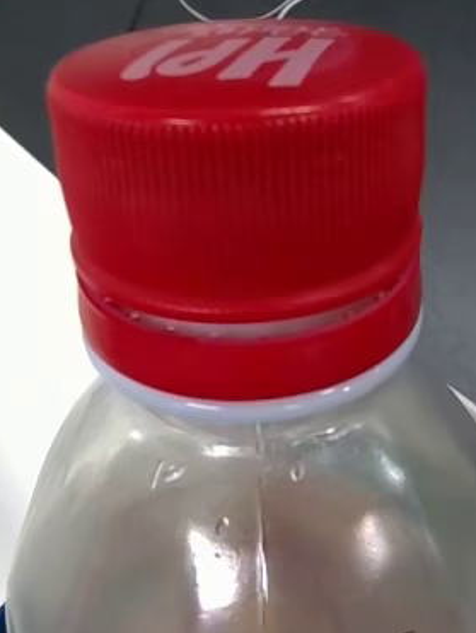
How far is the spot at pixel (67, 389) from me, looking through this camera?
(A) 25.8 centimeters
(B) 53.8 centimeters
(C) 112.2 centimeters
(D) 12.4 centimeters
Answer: B
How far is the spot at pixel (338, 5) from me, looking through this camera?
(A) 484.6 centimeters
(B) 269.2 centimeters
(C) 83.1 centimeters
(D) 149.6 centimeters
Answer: D
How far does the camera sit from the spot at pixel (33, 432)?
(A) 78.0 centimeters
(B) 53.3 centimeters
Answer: B
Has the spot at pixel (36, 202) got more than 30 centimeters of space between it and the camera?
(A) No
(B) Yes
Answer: B
